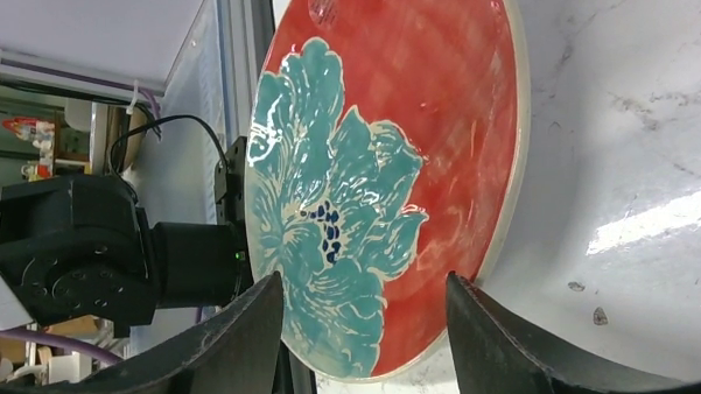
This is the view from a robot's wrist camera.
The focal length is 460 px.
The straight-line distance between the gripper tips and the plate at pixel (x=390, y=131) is 0.090m.
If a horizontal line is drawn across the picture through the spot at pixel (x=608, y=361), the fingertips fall above it.
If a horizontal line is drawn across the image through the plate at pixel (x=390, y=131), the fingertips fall below it.
